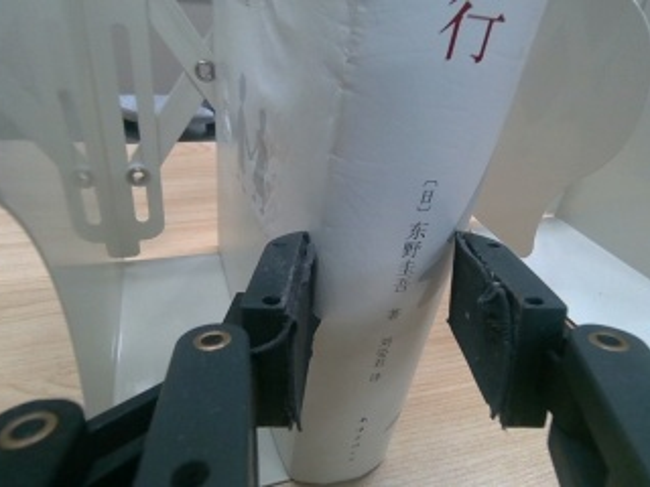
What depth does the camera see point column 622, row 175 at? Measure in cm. 27.8
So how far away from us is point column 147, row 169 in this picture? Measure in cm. 21.6
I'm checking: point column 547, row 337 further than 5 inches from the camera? nope
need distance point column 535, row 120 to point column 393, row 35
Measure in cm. 17.9
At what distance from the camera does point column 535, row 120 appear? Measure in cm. 21.7
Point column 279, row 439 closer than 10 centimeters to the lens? nope
